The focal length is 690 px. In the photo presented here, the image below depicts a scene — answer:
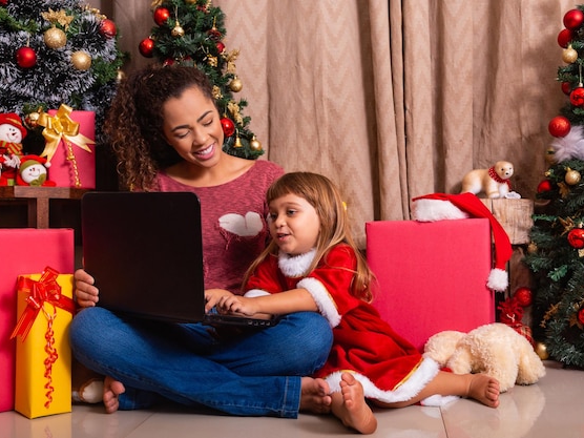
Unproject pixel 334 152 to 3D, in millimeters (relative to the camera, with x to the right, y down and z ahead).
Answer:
(138, -214, 2237)

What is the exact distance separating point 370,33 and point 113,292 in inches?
48.8

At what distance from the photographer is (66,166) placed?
2018mm

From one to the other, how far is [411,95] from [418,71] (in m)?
0.07

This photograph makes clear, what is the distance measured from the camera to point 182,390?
57.8 inches

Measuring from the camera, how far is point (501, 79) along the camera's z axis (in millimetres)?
2133

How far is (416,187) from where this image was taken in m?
2.16

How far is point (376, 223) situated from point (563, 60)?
2.25 feet

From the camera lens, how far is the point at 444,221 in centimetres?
184

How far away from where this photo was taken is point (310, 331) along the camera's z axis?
1.51 meters

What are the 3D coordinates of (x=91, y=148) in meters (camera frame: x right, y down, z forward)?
(-0.60, -0.21, 2.08)

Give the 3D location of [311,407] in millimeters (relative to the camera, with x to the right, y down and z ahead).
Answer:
(42, 404, 1486)

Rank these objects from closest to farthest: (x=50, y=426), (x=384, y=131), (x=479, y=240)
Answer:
(x=50, y=426) < (x=479, y=240) < (x=384, y=131)

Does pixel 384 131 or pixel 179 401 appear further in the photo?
pixel 384 131

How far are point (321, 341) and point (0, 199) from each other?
1109 mm

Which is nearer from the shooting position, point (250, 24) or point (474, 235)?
point (474, 235)

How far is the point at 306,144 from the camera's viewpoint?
2.25 meters

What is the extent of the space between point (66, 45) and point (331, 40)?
0.81 meters

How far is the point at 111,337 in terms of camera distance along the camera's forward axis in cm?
146

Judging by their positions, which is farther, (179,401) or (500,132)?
(500,132)

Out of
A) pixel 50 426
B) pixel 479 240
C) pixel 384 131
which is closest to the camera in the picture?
pixel 50 426

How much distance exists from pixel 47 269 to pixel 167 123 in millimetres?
504

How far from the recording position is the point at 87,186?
2.04m
